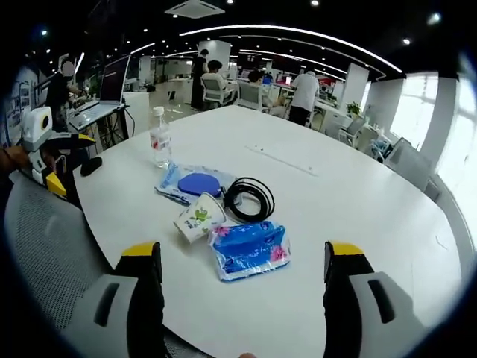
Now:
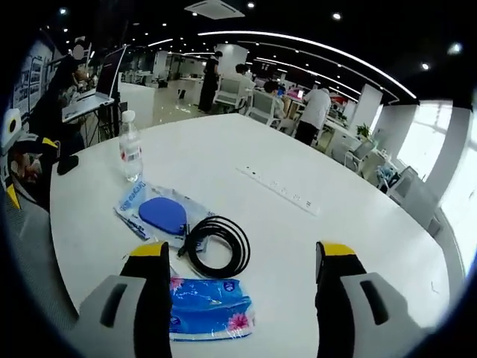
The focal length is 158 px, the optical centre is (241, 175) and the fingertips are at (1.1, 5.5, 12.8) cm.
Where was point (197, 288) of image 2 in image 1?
[242, 230]
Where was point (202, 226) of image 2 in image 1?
[235, 184]
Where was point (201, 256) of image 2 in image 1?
[239, 207]
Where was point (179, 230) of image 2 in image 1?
[215, 194]
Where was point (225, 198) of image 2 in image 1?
[244, 168]
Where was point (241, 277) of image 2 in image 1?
[271, 219]
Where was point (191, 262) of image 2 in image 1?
[233, 212]
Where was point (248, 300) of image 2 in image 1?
[282, 229]
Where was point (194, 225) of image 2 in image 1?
[228, 186]
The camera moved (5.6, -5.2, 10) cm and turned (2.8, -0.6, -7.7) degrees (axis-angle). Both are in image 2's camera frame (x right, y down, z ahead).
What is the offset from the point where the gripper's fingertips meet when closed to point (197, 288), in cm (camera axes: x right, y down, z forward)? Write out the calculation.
Match in image 1: (242, 230)
Lens distortion: too large to triangulate
Estimated depth ≈ 18.6 cm
Right of the camera ≈ -6.6 cm
Down from the camera ≈ 16.9 cm
Offset = (right, down, depth) − fingertips = (-6.6, 16.9, 18.6) − (1.1, 5.5, 12.8) = (-7.7, 11.4, 5.8) cm
Between the fingers? no
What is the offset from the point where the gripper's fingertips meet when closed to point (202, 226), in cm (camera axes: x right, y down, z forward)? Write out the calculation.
Match in image 1: (235, 184)
Lens distortion: small
Without the rotation = (235, 184) rotated by (-2.8, 0.6, 7.7) degrees = (235, 191)
Shift in y = 191 − 226 = -35 px
Pixels from centre = 191 − 175 = 16 px
Depth = (focal length × move down − pixels from centre × move ahead) / shift = (158 × (-5.2) − 16 × 10) / (-35) = (-821.6 − 160) / (-35) = -981.6 / (-35) = 28.0 cm
Right of the camera ≈ -7.4 cm
Down from the camera ≈ 9.6 cm
Offset = (right, down, depth) − fingertips = (-7.4, 9.6, 28.0) − (1.1, 5.5, 12.8) = (-8.5, 4.1, 15.2) cm
Between the fingers? no
